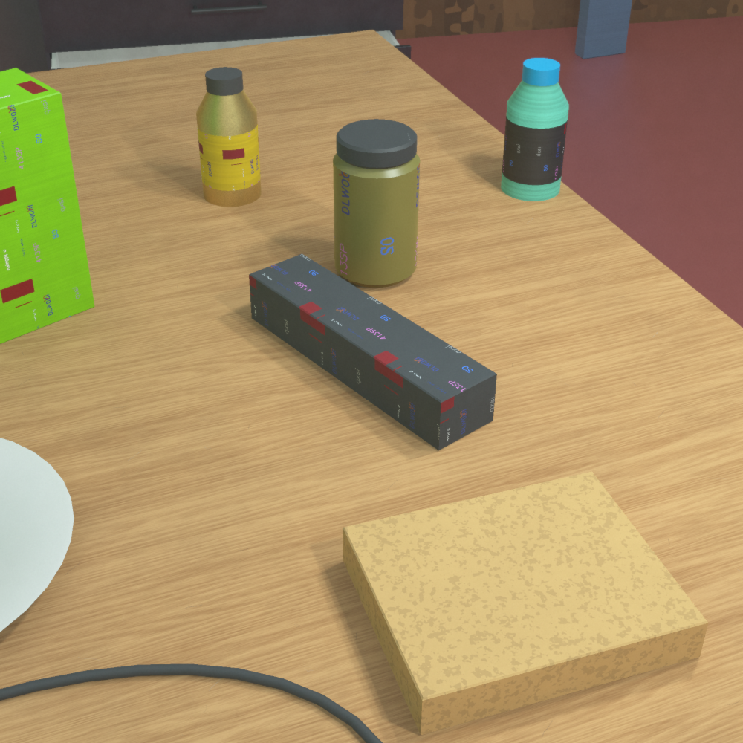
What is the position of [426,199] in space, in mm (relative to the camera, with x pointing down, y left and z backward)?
(-147, -47, -972)

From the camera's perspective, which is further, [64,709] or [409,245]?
[409,245]

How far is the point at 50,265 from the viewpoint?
784 millimetres

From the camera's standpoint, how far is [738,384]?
749 millimetres

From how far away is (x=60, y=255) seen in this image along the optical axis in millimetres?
785

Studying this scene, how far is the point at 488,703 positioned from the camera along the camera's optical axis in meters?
0.523

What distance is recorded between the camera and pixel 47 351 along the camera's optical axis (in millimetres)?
777

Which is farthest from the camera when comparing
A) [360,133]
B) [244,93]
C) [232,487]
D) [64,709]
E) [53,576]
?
[244,93]

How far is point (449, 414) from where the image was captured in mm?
680

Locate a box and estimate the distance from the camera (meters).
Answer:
[374,350], 0.713 meters

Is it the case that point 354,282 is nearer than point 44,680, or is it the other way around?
point 44,680

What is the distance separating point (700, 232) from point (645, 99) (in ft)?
2.524

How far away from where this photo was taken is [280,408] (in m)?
0.725

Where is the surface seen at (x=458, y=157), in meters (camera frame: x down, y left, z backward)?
(-0.197, -0.080, -1.044)

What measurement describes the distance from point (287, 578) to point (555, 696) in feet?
0.503

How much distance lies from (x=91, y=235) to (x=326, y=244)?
19.0cm

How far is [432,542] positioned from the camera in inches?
23.14

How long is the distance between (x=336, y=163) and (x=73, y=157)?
0.340 m
